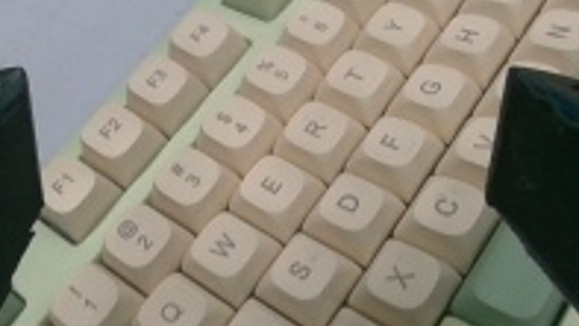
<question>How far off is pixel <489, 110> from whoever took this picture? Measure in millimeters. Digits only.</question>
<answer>155</answer>
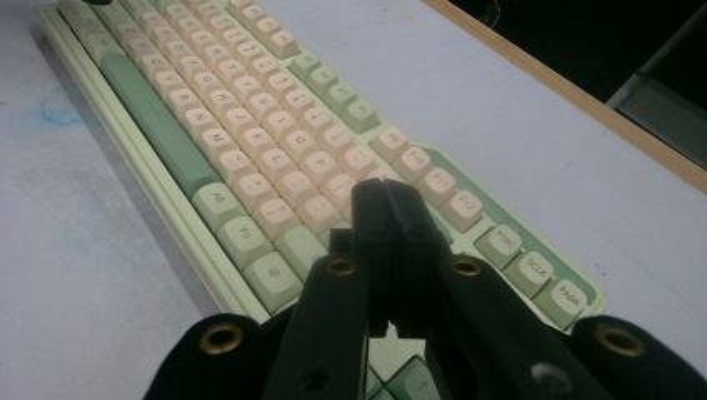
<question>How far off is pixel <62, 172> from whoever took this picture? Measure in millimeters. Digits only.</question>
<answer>192</answer>
